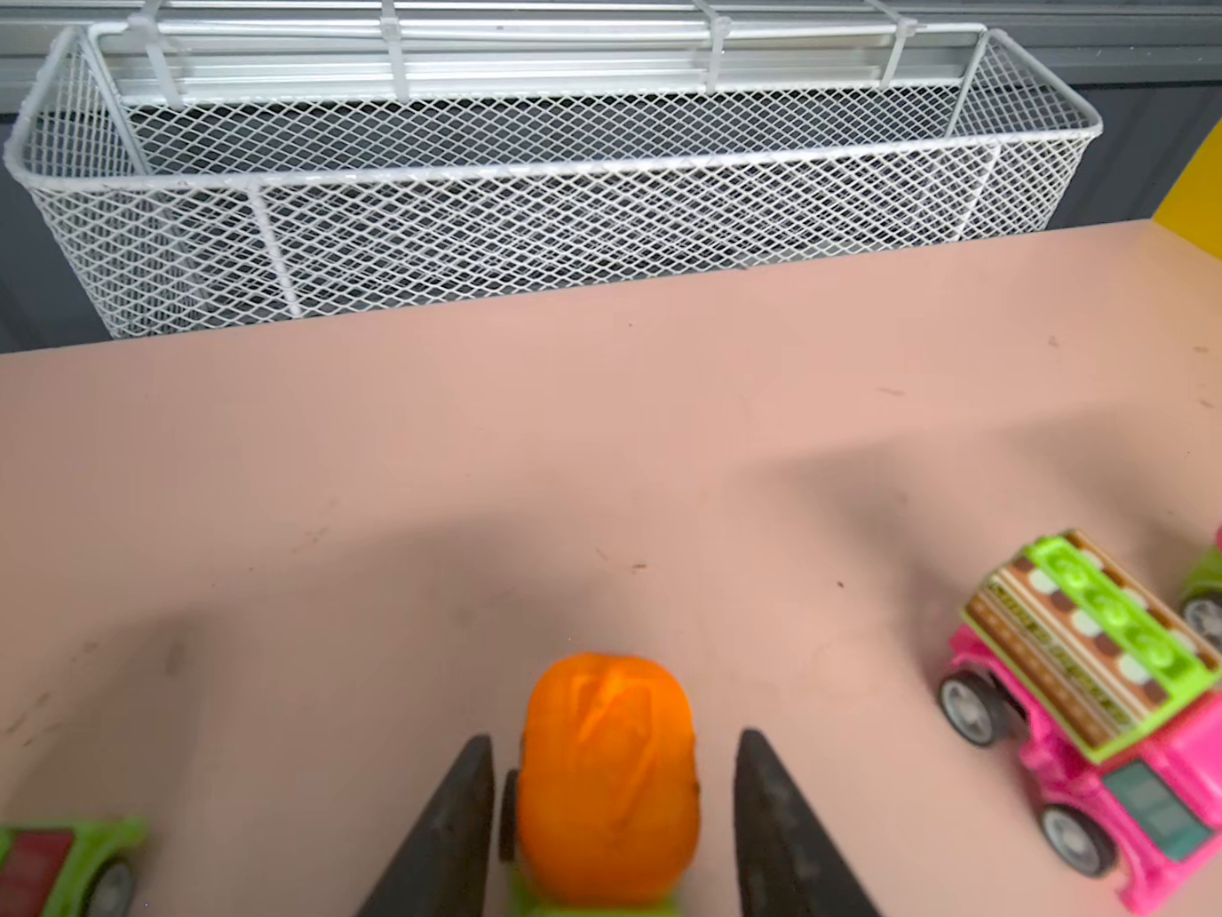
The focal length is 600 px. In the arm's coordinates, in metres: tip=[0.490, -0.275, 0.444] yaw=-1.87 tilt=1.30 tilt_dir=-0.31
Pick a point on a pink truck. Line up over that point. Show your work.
Pink truck: pixel (1147, 754)
Spot straight below the gripper: (608, 770)
Gap right in the image ≈ 0.084 m
Gap up in the image ≈ 0.001 m
Image right, in the arm's axes = (cos(yaw), sin(yaw)) = (cos(-1.87), sin(-1.87)) = (-0.295, -0.956)
Image up, in the arm's axes = (-sin(yaw), cos(yaw)) = (0.956, -0.295)
Move = gap right × image right + gap up × image up = 0.084 × (-0.295, -0.956) + 0.001 × (0.956, -0.295) = (-0.024, -0.081) m
New position = tip + move = (0.490, -0.275) + (-0.024, -0.081) = (0.466, -0.356) m
Length of the move = √((-0.024)² + (-0.081)²) = 0.084 m
Lined up already (within 0.02 m)? 0.084 ≥ 0.02, so no
